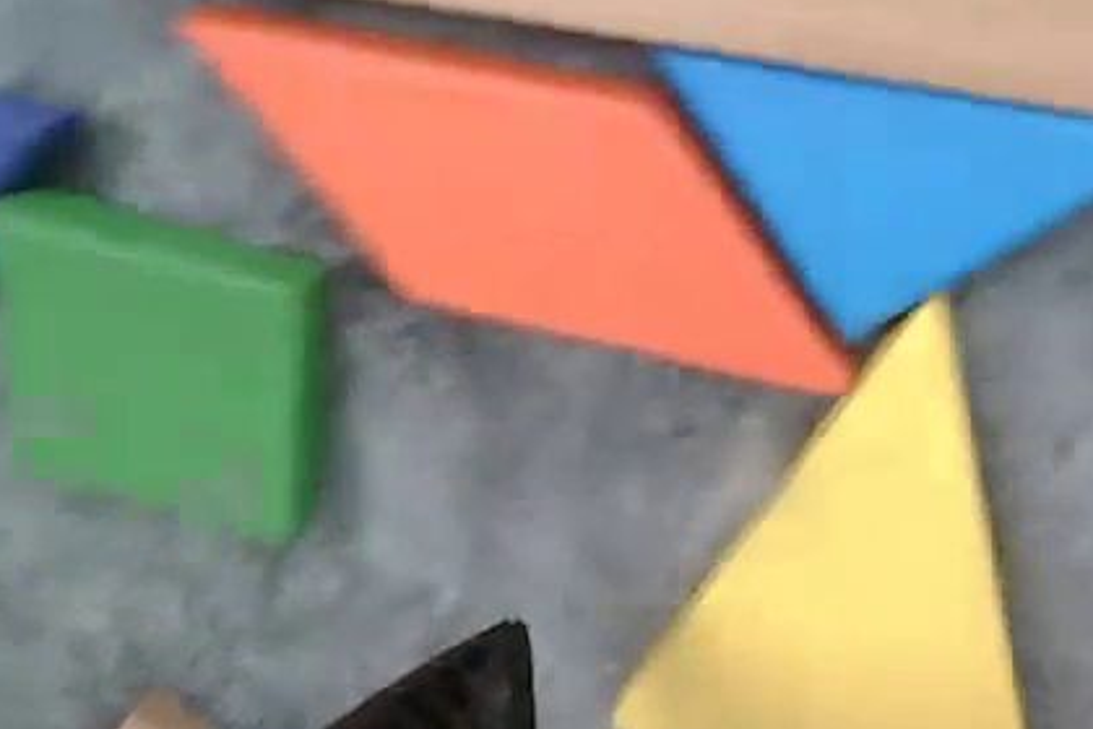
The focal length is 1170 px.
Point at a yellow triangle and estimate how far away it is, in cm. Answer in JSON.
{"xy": [867, 633], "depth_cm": 13.8}
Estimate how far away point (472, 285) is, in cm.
12.5
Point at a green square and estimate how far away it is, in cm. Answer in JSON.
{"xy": [154, 360], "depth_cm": 13.4}
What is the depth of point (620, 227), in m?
0.119
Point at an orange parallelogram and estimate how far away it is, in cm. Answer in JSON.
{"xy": [516, 193], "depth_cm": 12.0}
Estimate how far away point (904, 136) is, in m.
0.110
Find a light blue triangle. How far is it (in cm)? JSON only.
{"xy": [883, 167], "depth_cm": 11.2}
